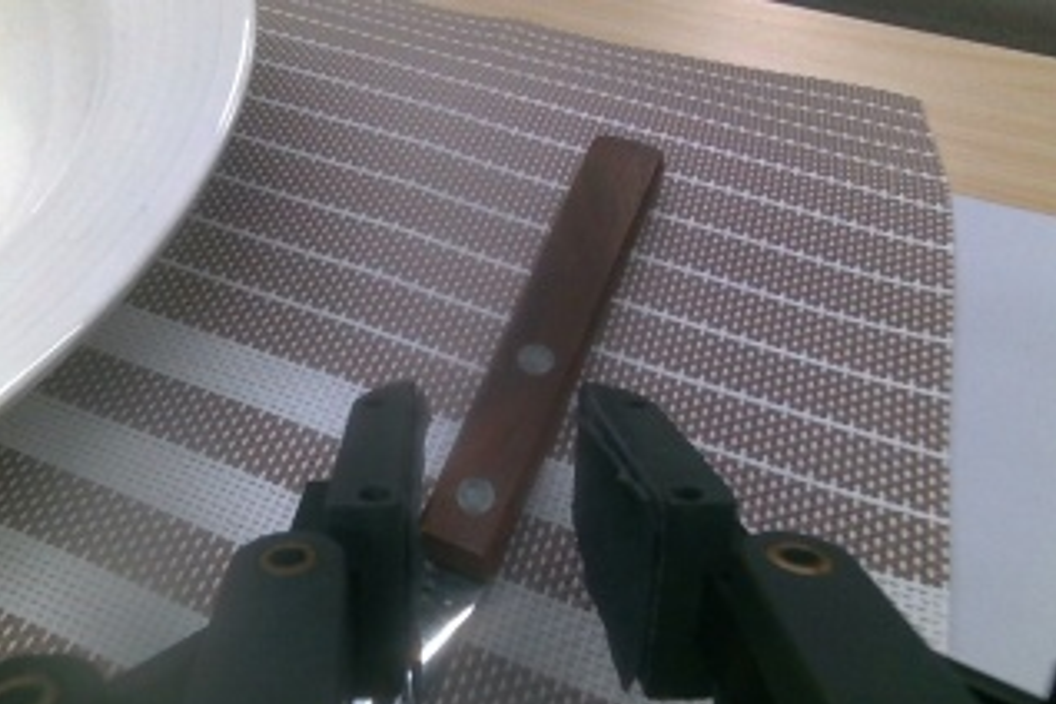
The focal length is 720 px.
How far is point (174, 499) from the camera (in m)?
0.12
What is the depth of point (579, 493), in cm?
9.1
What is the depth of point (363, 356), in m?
0.13
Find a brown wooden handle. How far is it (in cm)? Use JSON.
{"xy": [552, 317], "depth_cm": 11.2}
